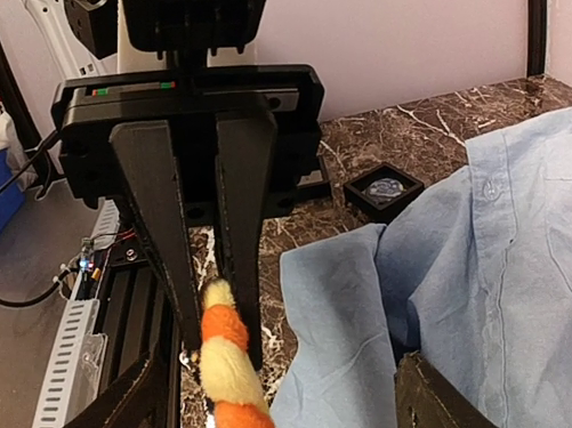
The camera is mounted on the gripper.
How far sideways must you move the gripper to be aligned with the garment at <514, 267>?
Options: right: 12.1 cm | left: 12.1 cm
right: 12.1 cm
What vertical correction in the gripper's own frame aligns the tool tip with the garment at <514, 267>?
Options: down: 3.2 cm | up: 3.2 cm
down: 3.2 cm
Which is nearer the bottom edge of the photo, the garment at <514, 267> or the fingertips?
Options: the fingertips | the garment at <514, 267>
the fingertips
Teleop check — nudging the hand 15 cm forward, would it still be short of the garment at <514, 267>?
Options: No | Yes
No
